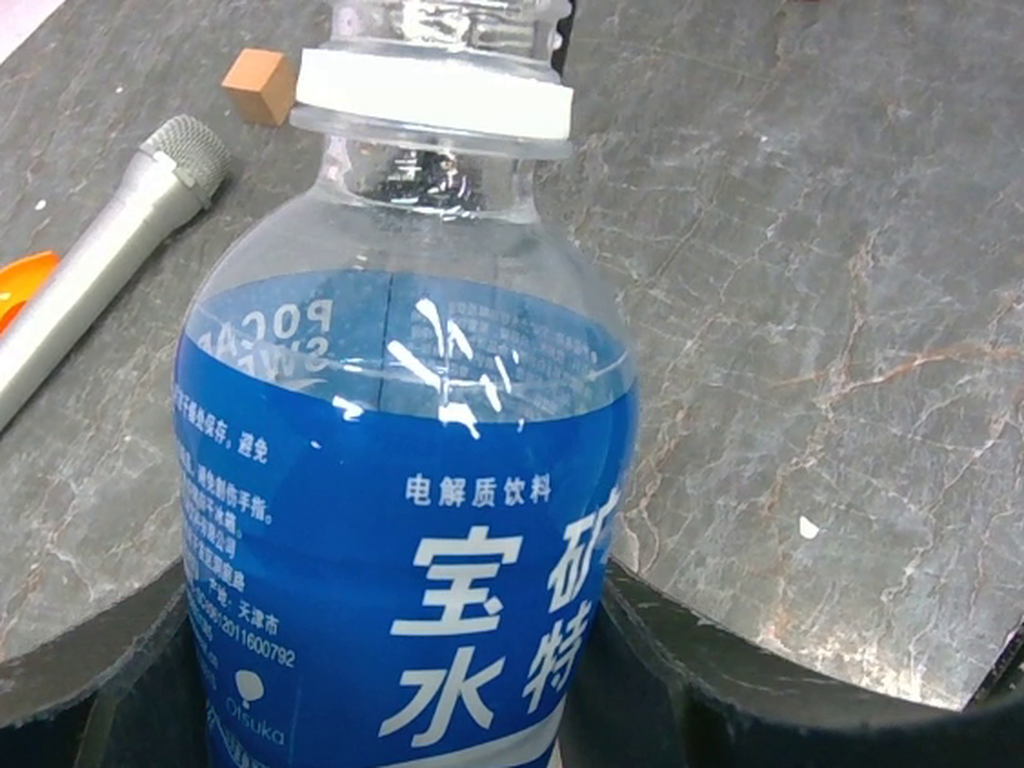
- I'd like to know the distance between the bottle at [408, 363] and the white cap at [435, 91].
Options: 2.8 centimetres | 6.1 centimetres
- 2.8 centimetres
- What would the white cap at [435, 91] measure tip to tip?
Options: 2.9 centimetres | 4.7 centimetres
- 2.9 centimetres
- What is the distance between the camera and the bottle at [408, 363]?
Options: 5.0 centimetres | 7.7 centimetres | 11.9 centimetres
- 7.7 centimetres
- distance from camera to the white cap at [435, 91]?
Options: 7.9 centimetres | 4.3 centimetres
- 7.9 centimetres
